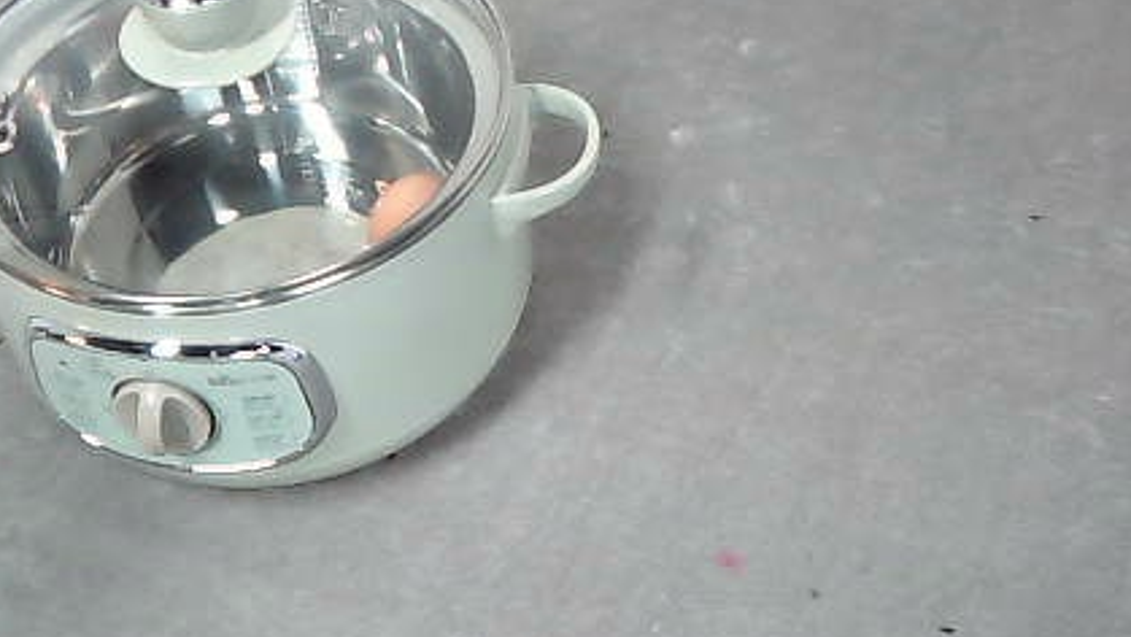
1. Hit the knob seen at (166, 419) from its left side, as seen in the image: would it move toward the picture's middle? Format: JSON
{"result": "yes"}
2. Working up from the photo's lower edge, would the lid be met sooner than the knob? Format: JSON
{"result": "no"}
